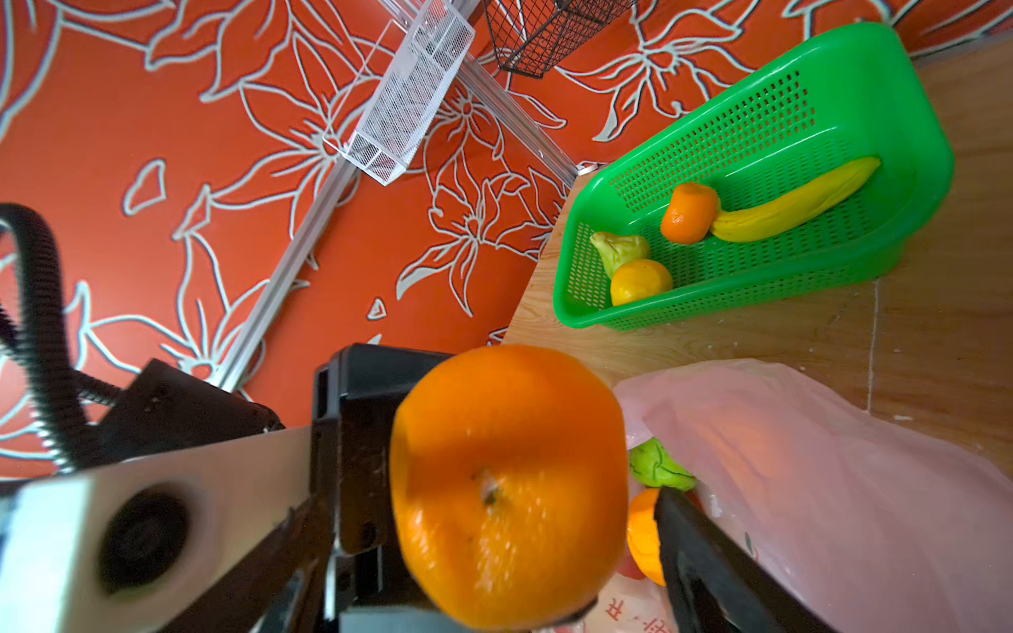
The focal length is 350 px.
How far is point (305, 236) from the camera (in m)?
0.601
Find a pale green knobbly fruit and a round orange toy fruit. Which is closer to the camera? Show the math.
Pale green knobbly fruit: at (619, 249), depth ≈ 50.8 cm
Round orange toy fruit: at (509, 488), depth ≈ 8.9 cm
Comparison: 8.9 < 50.8
Answer: round orange toy fruit
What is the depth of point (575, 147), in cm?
79.5
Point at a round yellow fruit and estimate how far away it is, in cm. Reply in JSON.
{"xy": [640, 280], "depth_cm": 43.8}
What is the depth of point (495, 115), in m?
0.772
